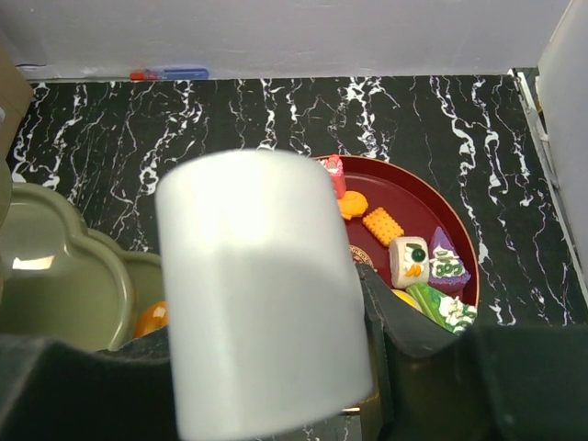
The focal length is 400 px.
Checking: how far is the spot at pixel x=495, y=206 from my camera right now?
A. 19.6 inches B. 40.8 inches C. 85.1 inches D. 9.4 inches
A. 19.6 inches
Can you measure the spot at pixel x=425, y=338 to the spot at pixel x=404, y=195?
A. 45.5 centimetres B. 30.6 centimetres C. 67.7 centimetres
A. 45.5 centimetres
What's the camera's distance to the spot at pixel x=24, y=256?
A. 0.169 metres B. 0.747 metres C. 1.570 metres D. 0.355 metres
D. 0.355 metres
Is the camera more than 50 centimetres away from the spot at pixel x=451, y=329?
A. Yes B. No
B. No
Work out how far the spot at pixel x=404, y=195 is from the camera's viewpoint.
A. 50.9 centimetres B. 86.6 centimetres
A. 50.9 centimetres
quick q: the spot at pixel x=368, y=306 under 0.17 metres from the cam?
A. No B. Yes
B. Yes
